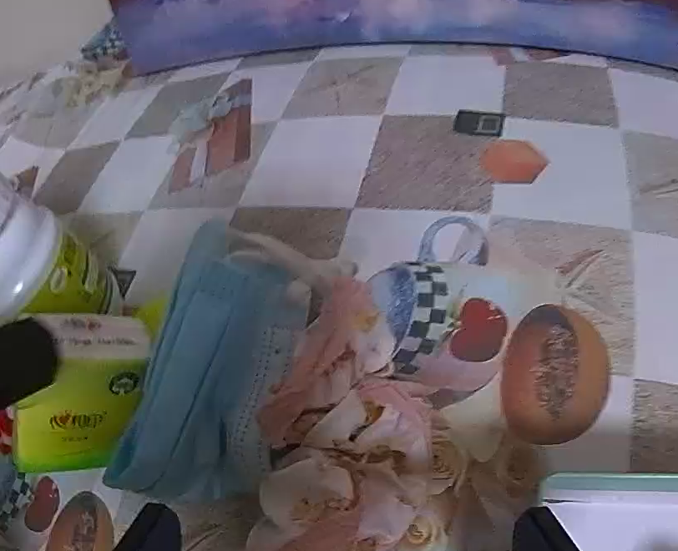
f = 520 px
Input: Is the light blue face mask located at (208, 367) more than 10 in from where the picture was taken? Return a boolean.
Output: False
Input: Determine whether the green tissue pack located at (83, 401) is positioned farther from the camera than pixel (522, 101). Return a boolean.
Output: False
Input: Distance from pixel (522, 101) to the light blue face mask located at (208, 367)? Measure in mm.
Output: About 211 mm
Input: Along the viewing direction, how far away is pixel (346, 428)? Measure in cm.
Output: About 14.4 cm
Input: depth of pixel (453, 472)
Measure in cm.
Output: About 15.8 cm
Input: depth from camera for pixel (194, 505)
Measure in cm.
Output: About 17.3 cm
